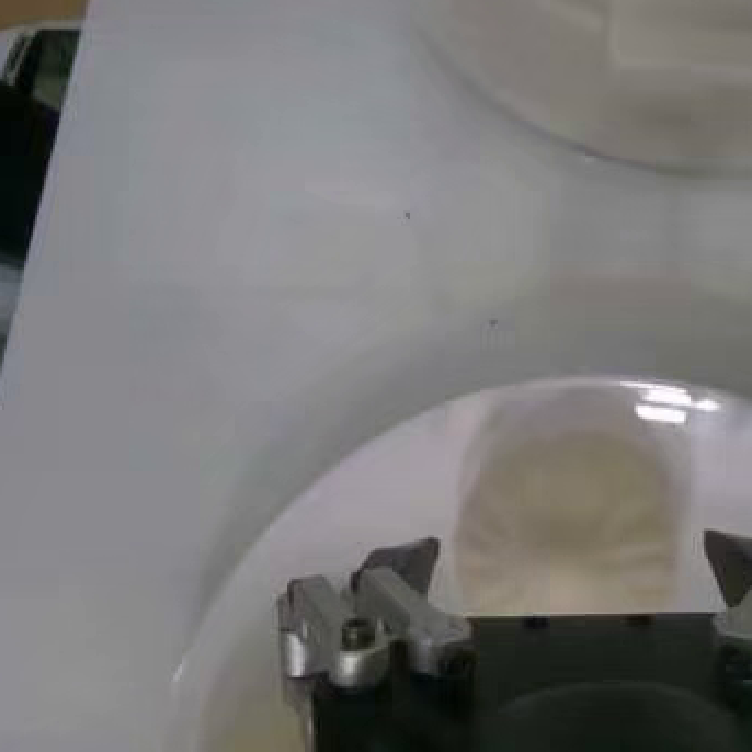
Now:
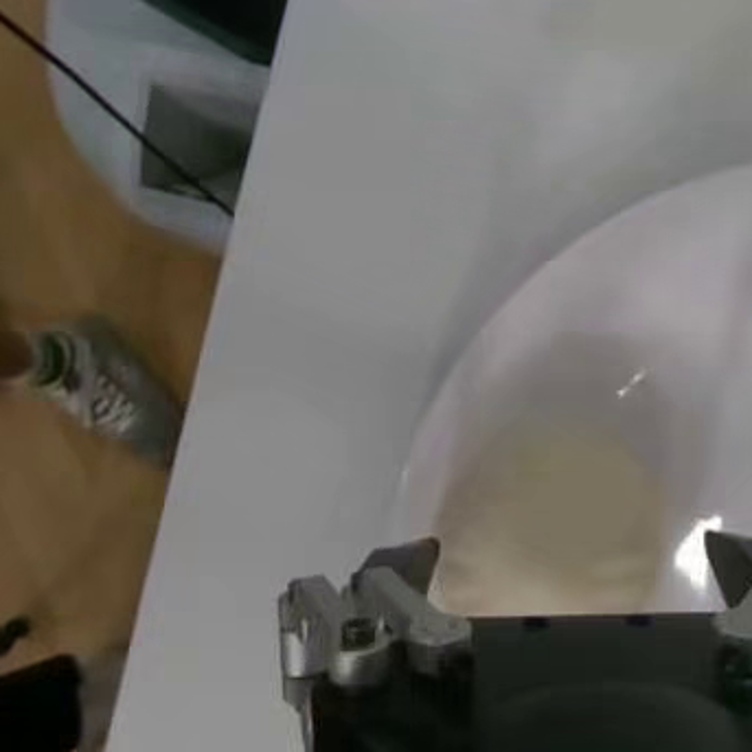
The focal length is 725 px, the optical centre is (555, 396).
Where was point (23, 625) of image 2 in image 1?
out of view
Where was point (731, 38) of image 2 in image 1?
[443, 279]
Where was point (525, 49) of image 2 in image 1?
[257, 307]
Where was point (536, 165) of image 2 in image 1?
[277, 411]
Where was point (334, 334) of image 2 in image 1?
[85, 604]
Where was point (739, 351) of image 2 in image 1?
[483, 565]
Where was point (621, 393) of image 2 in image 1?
hidden
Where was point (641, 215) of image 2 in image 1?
[366, 456]
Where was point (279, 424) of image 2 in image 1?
[28, 711]
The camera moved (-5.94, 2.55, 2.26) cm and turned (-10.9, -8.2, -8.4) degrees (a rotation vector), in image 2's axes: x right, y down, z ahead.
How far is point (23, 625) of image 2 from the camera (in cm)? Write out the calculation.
Match in image 1: out of view, so can't triangulate
Depth by eye ≈ 114.2 cm
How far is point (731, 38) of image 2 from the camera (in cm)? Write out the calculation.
Match in image 1: (443, 279)
Lens distortion: small
Without the rotation = (443, 279) rotated by (10.9, 8.2, 8.4) degrees = (574, 125)
Shift in x = 574 − 731 = -157 px
Pixels from centre = 574 − 555 = 19 px
Depth = (focal length × move right − pixels from centre × move ahead) ÷ shift = (725 × (-5.94) − 19 × 2.26) ÷ (-157) = (-4306.5 − 42.94) ÷ (-157) = -4349.44 ÷ (-157) = 27.7 cm
